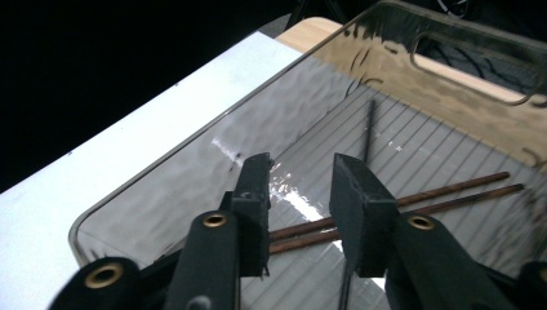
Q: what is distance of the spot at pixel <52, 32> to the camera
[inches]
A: 12.2 inches
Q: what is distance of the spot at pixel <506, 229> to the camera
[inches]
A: 6.9 inches
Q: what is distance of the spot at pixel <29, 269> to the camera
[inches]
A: 8.2 inches
